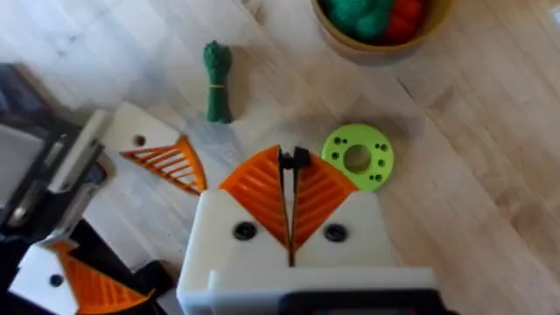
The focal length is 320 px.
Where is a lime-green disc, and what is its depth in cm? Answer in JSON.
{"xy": [356, 140], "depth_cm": 41.0}
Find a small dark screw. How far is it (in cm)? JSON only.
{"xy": [335, 232], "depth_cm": 13.3}
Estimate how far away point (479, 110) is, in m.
0.424
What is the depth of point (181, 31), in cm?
43.0
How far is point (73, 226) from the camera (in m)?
0.282
